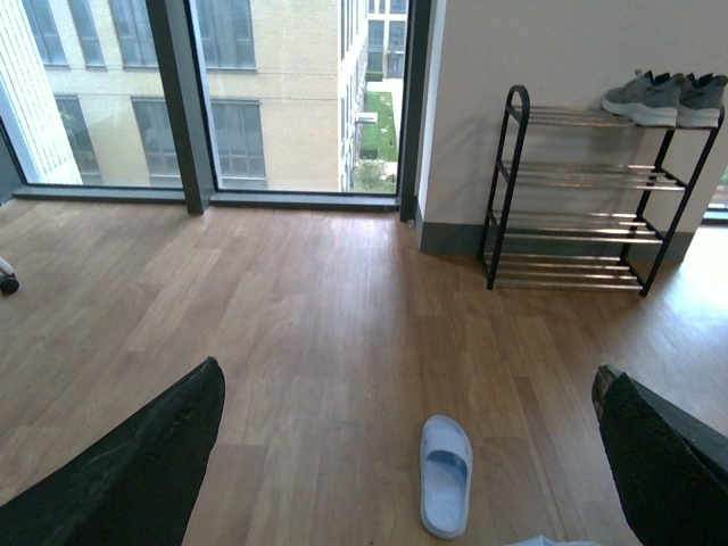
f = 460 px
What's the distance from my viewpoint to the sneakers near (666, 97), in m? Estimated at 0.942 metres.
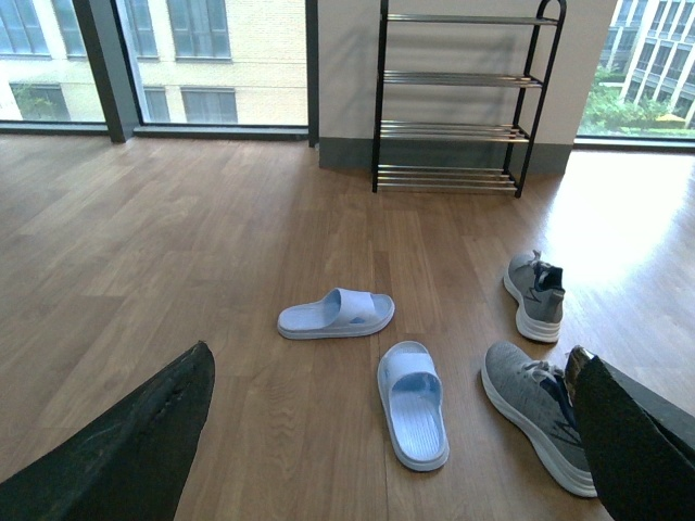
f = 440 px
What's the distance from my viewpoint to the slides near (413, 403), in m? Estimated at 0.669 metres.
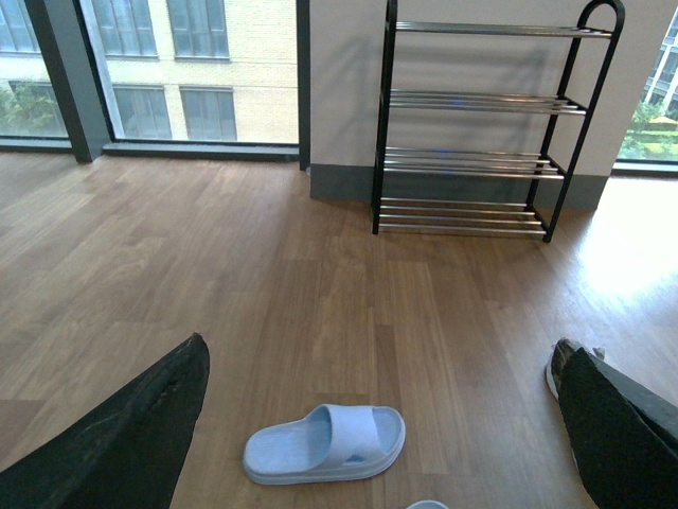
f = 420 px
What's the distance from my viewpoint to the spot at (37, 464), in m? Estimated at 0.061 metres.
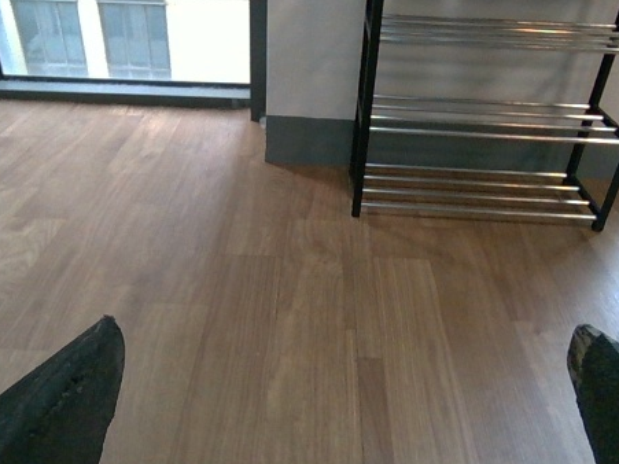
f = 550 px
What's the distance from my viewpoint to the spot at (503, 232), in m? Estimated at 1.049 metres.
